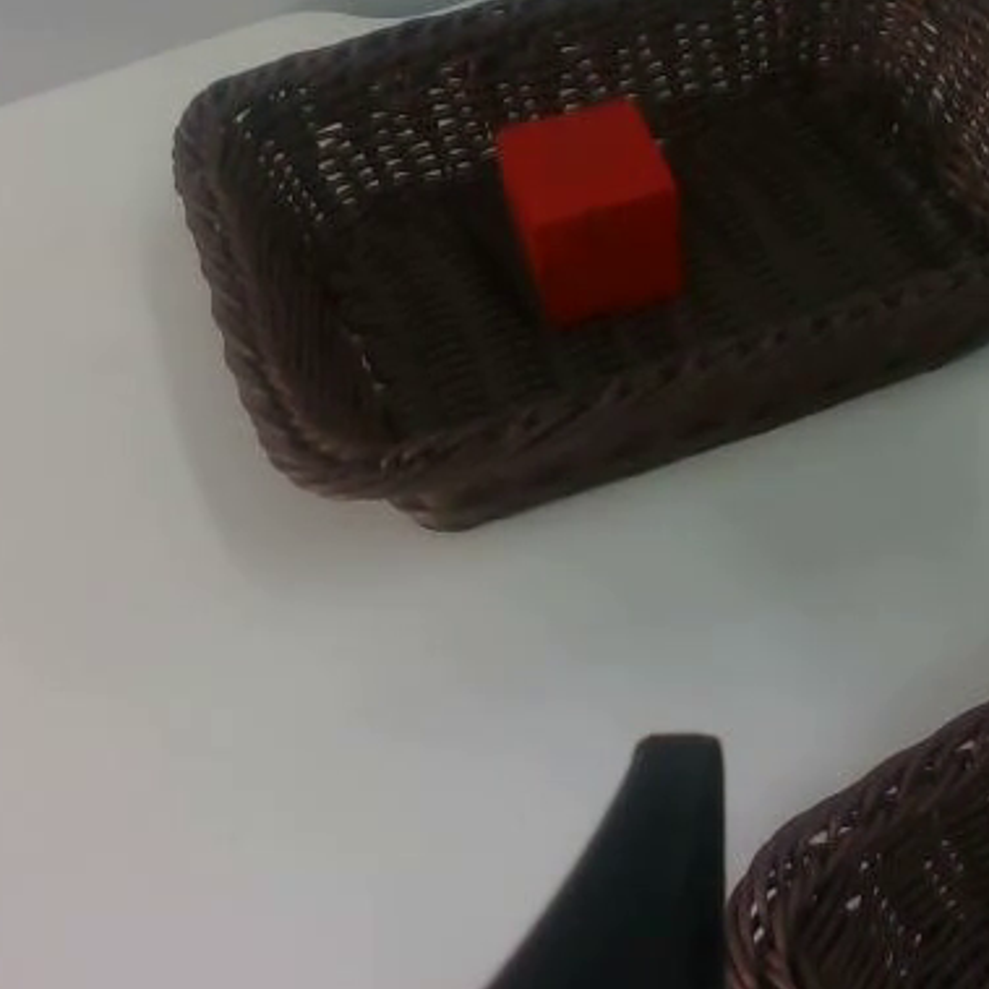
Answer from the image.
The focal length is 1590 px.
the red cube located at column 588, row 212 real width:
2 inches
